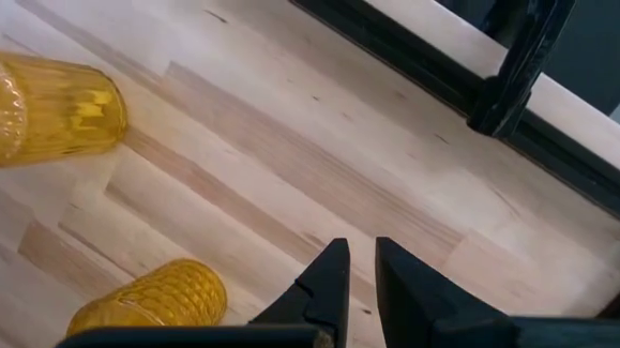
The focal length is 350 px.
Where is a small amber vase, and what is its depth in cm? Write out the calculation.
Pixel: (50, 103)
Endpoints: (52, 60), (52, 159)
Apparent span = 159 - 60 = 99 px
Actual span: about 5.7 cm
Depth = focal length * actual span / apparent span = 350 * 5.7 / 99 = 20.2 cm
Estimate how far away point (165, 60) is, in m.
0.231
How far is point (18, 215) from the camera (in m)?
0.274
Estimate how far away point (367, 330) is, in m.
0.252
